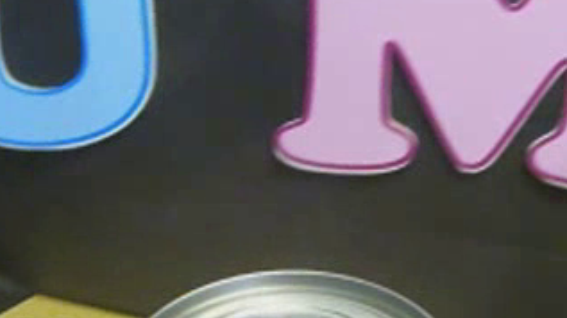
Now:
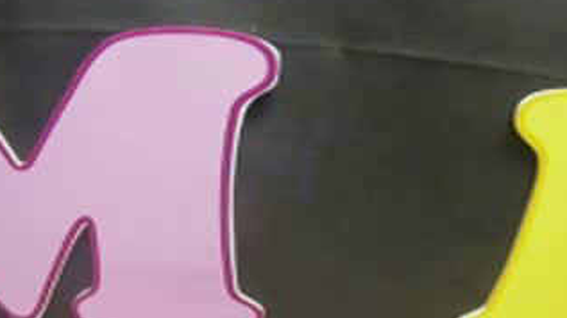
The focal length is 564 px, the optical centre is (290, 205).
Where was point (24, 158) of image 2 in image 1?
[514, 0]
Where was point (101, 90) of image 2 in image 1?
out of view
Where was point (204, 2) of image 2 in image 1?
out of view
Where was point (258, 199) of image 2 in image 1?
out of view
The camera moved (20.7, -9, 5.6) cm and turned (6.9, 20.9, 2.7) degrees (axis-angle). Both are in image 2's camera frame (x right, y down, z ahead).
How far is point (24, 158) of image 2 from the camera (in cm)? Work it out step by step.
Match in image 1: (514, 0)
Lens distortion: too large to triangulate
Depth ≈ 37.5 cm
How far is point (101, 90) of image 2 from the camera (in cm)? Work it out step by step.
Match in image 1: out of view, so can't triangulate
Depth ≈ 36.3 cm
